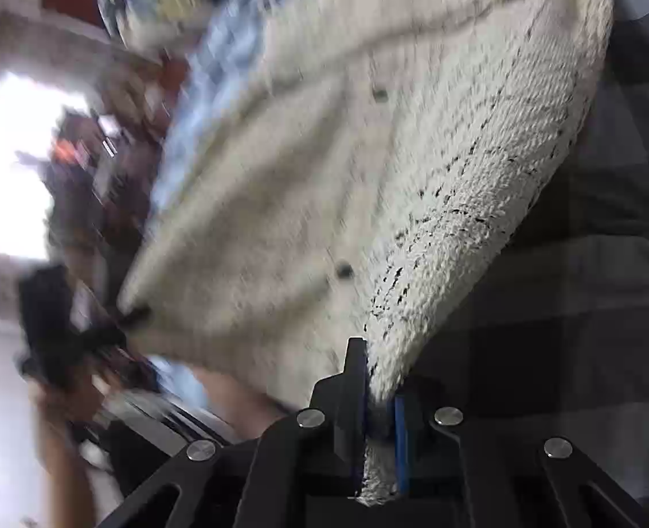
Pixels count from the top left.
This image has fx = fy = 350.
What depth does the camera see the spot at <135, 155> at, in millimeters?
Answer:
Maybe 2294 mm.
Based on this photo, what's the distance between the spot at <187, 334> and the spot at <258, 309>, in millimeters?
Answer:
About 59 mm apart.
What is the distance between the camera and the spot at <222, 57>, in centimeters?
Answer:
Around 39.6 cm.
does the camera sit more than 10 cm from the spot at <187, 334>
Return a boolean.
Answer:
True
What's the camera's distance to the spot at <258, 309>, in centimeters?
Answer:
It's 21.3 cm away.
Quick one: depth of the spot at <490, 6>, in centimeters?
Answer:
The spot at <490, 6> sits about 11.9 cm away.
